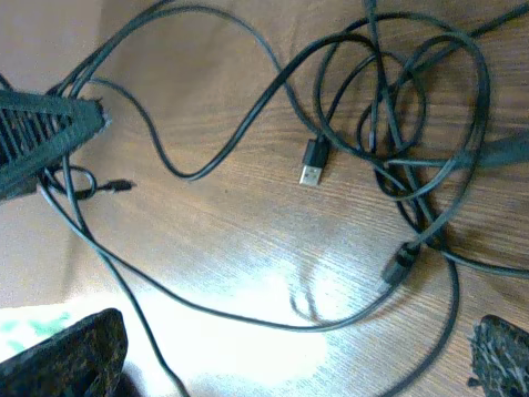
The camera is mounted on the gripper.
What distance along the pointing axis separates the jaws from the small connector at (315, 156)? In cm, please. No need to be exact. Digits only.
15
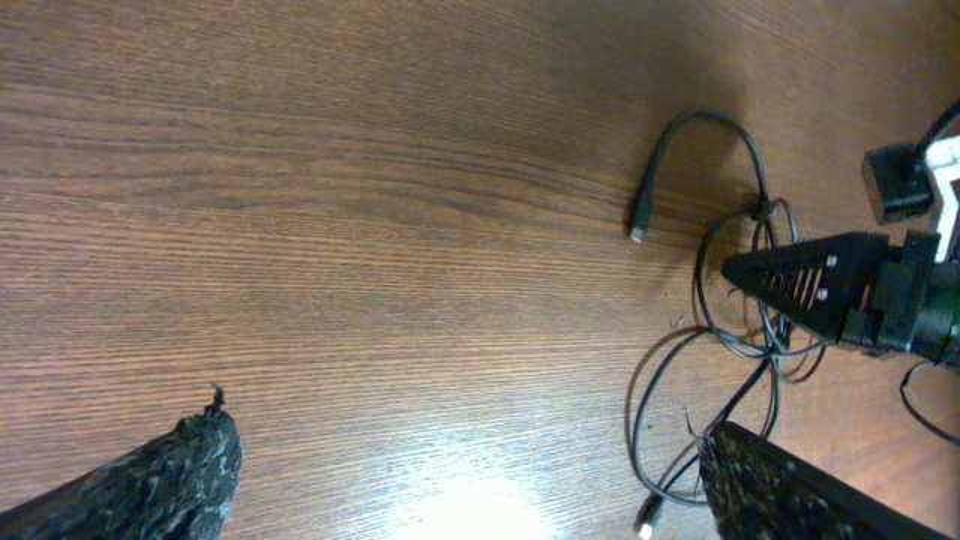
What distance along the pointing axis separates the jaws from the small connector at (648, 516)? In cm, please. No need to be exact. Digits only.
15
